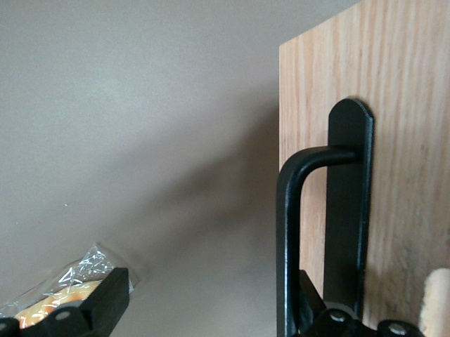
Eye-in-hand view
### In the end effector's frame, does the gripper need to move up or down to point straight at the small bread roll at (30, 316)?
Down.

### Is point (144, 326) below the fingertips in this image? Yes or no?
Yes.

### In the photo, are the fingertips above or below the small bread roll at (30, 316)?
Above.

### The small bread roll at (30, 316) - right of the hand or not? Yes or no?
No.

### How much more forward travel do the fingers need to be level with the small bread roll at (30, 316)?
Approx. 14.0 centimetres.

